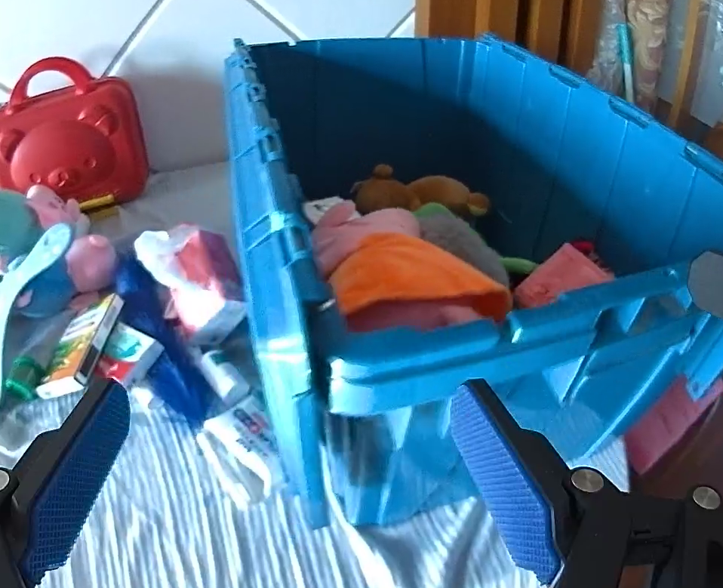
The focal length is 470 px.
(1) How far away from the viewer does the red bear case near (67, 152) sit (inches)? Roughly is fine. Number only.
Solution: 25
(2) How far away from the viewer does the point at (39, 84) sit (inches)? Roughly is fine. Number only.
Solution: 25
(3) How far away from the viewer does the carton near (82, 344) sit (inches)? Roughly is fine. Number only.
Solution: 18
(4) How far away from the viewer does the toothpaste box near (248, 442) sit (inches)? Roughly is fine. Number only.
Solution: 17
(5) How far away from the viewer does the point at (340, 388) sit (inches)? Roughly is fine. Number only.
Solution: 7
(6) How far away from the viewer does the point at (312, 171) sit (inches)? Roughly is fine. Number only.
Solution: 28
